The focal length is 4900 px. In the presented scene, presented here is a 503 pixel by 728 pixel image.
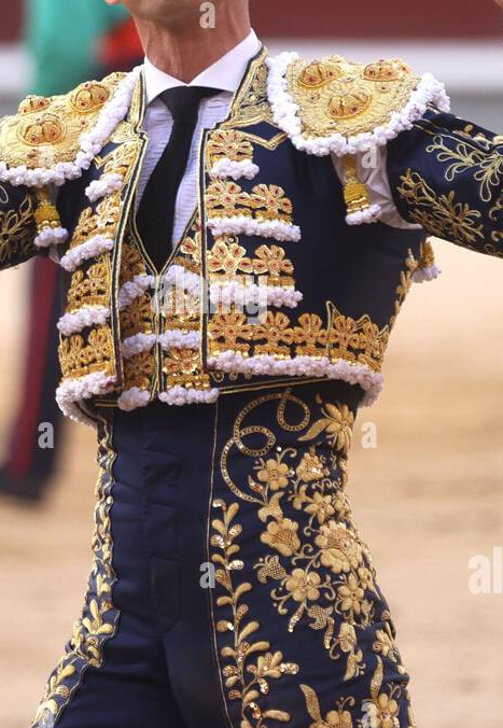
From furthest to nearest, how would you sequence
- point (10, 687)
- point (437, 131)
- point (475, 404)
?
point (475, 404) → point (10, 687) → point (437, 131)

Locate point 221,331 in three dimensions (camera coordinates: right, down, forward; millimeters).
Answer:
(-29, -31, 4637)

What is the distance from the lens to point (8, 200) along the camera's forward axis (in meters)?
4.88

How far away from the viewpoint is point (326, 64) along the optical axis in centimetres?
487

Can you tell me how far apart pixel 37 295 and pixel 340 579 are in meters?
6.76

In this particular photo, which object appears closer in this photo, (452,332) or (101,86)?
(101,86)

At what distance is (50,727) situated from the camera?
15.5 feet

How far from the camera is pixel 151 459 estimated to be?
15.5 ft

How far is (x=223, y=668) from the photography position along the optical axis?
15.0 ft

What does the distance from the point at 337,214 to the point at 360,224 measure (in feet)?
0.08

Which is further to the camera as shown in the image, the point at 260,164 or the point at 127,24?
the point at 127,24

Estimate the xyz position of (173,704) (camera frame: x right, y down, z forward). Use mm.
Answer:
(-74, 327, 4692)

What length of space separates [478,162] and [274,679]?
52 cm

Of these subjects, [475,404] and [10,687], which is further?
[475,404]

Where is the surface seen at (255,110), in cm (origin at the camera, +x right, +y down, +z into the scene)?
(0, -25, 482)

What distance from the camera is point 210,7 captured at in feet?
15.6

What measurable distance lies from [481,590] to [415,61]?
47.7 feet

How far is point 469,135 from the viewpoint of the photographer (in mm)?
4618

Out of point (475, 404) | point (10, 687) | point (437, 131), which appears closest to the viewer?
point (437, 131)

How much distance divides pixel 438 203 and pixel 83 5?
21.2ft

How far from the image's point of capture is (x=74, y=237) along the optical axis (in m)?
4.89

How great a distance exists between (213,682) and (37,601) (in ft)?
20.9

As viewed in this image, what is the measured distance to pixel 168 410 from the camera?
4718mm
